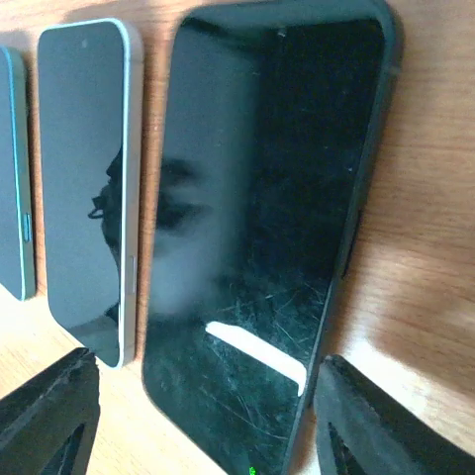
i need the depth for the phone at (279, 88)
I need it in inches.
Approx. 3.8 inches.
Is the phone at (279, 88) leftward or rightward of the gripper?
Right.
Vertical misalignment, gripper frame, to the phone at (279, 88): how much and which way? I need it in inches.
Up 2.4 inches.
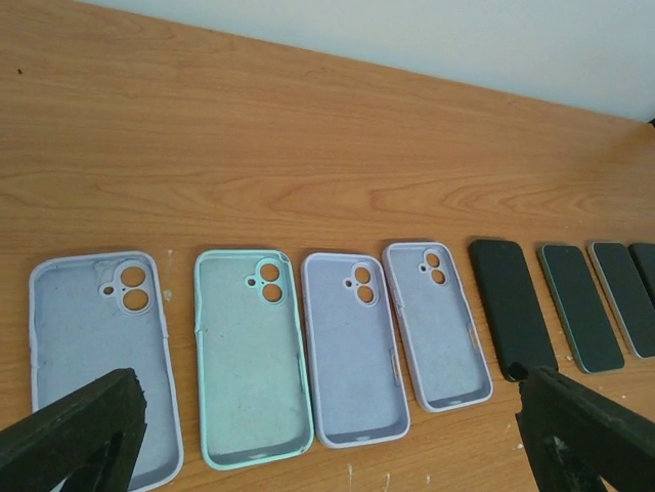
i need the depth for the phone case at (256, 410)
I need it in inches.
Approx. 11.0 inches.
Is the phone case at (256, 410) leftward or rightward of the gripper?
Left.
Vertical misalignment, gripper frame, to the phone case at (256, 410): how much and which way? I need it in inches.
Down 5.8 inches.
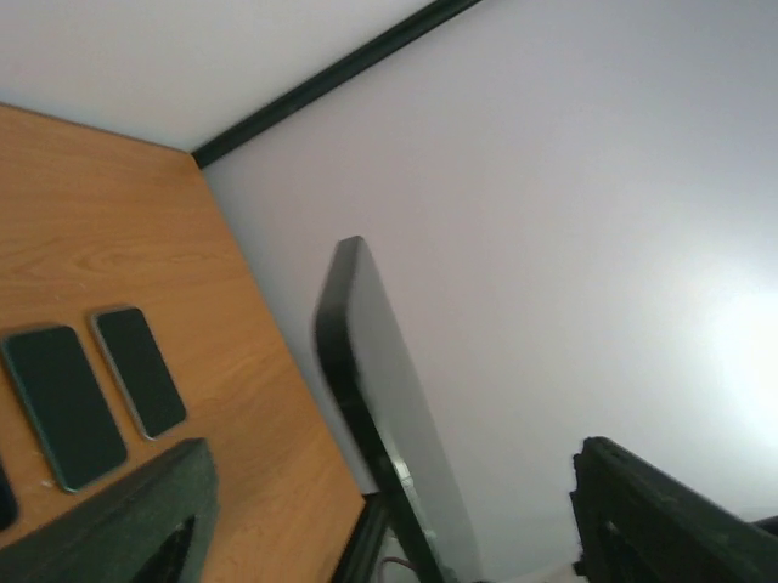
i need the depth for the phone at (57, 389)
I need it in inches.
Approx. 16.5 inches.
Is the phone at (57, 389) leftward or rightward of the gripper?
Left.
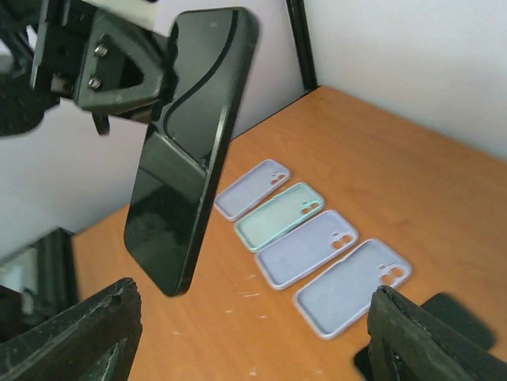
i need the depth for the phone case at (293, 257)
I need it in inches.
Approx. 18.8 inches.
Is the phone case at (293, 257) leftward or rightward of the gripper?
Right.
